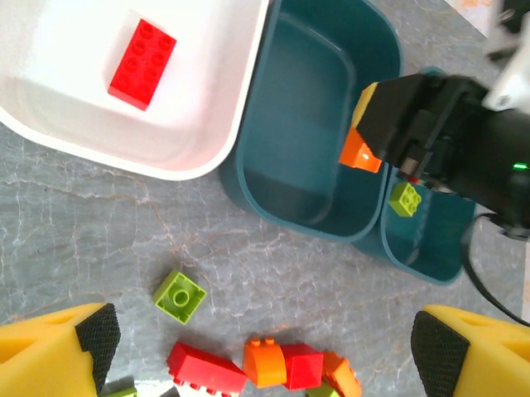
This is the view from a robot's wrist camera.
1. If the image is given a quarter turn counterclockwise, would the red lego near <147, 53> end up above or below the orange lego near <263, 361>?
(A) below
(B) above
A
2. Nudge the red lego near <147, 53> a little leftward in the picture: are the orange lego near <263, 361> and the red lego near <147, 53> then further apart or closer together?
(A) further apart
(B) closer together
A
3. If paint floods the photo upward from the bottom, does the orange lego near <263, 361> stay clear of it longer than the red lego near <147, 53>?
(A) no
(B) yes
A
